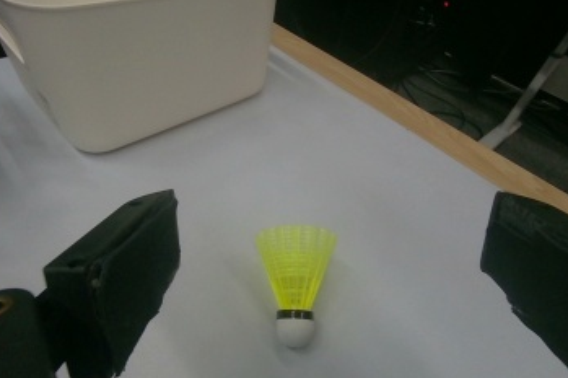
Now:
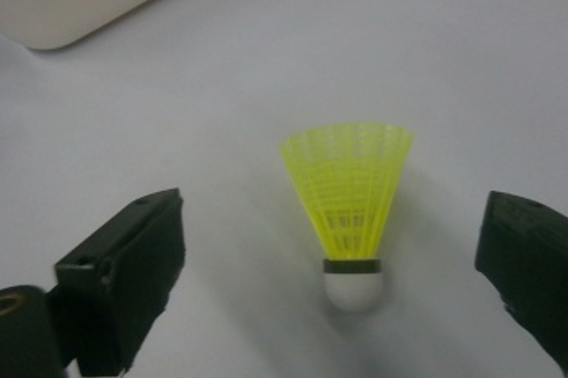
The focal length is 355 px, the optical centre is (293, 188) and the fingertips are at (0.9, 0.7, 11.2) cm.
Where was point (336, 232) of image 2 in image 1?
[286, 291]
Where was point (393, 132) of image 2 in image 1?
[325, 233]
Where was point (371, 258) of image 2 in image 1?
[308, 310]
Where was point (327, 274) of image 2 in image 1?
[279, 320]
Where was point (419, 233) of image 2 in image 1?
[341, 300]
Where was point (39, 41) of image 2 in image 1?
[89, 145]
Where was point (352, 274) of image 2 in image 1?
[295, 319]
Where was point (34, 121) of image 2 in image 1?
[76, 201]
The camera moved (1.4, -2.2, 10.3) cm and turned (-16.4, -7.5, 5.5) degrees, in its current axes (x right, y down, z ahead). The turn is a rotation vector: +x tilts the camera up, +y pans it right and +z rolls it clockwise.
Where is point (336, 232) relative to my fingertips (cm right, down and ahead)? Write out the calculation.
In image 1: (286, 291)
Lens distortion: small
With the camera's turn undone = (286, 291) rotated by (16.4, 7.5, -5.5) degrees = (337, 185)
Parallax in y = 185 - 232 = -47 px
Pixels from centre = 185 - 188 = -3 px
Depth = (focal length * move down - pixels from centre * move ahead) / parallax = (355 * (-2.2) - (-3) * 10.3) / (-47) = (-781 - (-30.9)) / (-47) = -750.1 / (-47) = 16.0 cm
Right of the camera = (x - centre x) * depth / focal length = (336 - 293) * 16.0 / 355 = 1.9 cm
Down from the camera = (y - centre y) * depth / focal length = (232 - 188) * 16.0 / 355 = 2.0 cm
From the fingertips = (right, down, depth) - fingertips = (1.9, 2.0, 16.0) - (0.9, 0.7, 11.2) = (1.0, 1.3, 4.8) cm
Between the fingers? no
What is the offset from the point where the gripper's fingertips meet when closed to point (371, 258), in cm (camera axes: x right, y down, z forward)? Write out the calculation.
In image 1: (308, 310)
Lens distortion: small
With the camera's turn undone = (308, 310) rotated by (16.4, 7.5, -5.5) degrees = (360, 201)
Parallax in y = 201 - 258 = -57 px
Pixels from centre = 201 - 188 = 13 px
Depth = (focal length * move down - pixels from centre * move ahead) / parallax = (355 * (-2.2) - 13 * 10.3) / (-57) = (-781 - 133.9) / (-57) = -914.9 / (-57) = 16.1 cm
Right of the camera = (x - centre x) * depth / focal length = (371 - 293) * 16.1 / 355 = 3.5 cm
Down from the camera = (y - centre y) * depth / focal length = (258 - 188) * 16.1 / 355 = 3.2 cm
From the fingertips = (right, down, depth) - fingertips = (3.5, 3.2, 16.1) - (0.9, 0.7, 11.2) = (2.6, 2.5, 4.9) cm
Between the fingers? no
